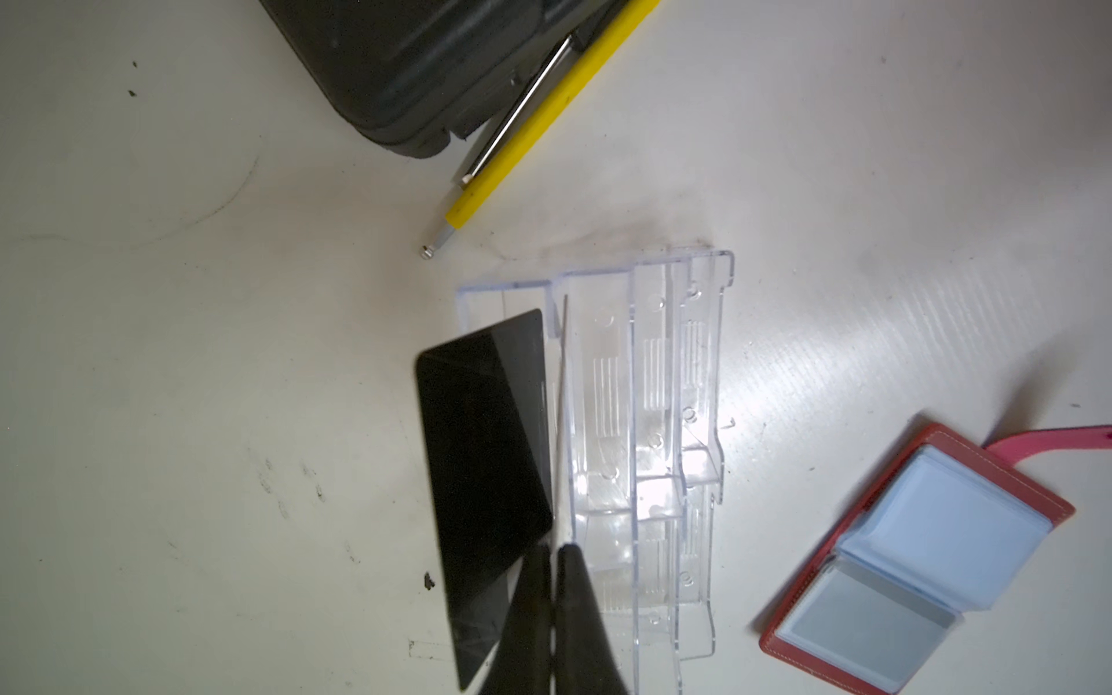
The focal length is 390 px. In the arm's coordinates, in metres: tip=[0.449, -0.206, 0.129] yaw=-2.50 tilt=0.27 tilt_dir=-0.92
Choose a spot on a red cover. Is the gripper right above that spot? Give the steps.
Red cover: at (982, 461)
Going straight down, the gripper lands at: (555, 404)
Error right in the image ≈ 0.230 m
Error up in the image ≈ -0.031 m
Image right, in the arm's axes = (cos(yaw), sin(yaw)) = (cos(-2.50), sin(-2.50)) = (-0.801, -0.598)
Image up, in the arm's axes = (-sin(yaw), cos(yaw)) = (0.598, -0.801)
Move = error right × image right + error up × image up = 0.230 × (-0.801, -0.598) + (-0.031) × (0.598, -0.801) = (-0.203, -0.113) m
Target = tip + move = (0.449, -0.206) + (-0.203, -0.113) = (0.246, -0.319) m
Length of the move = √((-0.203)² + (-0.113)²) = 0.232 m
Lined up (within 0.02 m)? 0.232 ≥ 0.02, so no
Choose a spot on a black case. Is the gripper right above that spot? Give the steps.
Black case: at (419, 68)
Going straight down, the gripper lands at: (555, 404)
Error right in the image ≈ -0.040 m
Error up in the image ≈ 0.122 m
Image right, in the arm's axes = (cos(yaw), sin(yaw)) = (cos(-2.50), sin(-2.50)) = (-0.801, -0.598)
Image up, in the arm's axes = (-sin(yaw), cos(yaw)) = (0.598, -0.801)
Move = error right × image right + error up × image up = -0.040 × (-0.801, -0.598) + 0.122 × (0.598, -0.801) = (0.105, -0.074) m
Target = tip + move = (0.449, -0.206) + (0.105, -0.074) = (0.554, -0.280) m
Length of the move = √(0.105² + (-0.074)²) = 0.128 m
Lined up (within 0.02 m)? 0.128 ≥ 0.02, so no
